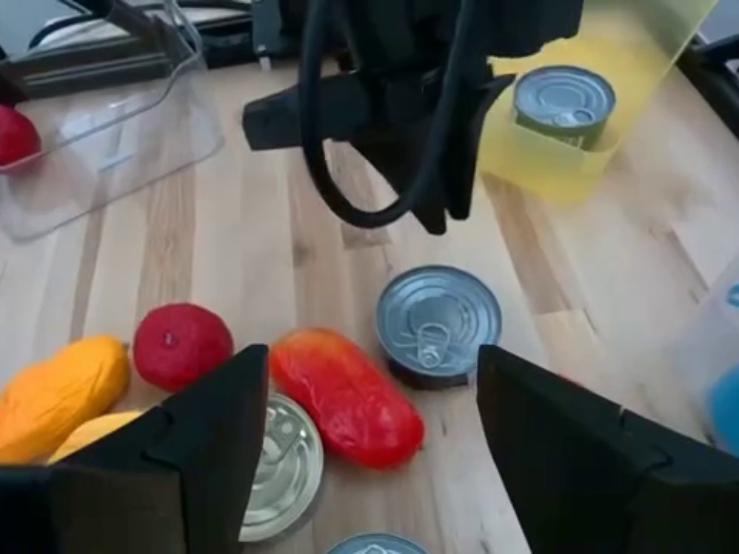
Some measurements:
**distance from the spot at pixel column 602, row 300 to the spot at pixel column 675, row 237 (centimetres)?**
roughly 8.8 centimetres

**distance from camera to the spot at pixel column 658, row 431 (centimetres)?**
roughly 7.1 centimetres

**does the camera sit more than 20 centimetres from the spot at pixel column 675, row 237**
yep

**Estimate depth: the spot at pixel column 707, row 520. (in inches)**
roughly 2.0 inches

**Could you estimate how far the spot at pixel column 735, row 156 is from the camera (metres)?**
roughly 0.463 metres

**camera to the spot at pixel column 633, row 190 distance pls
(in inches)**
roughly 17.5 inches

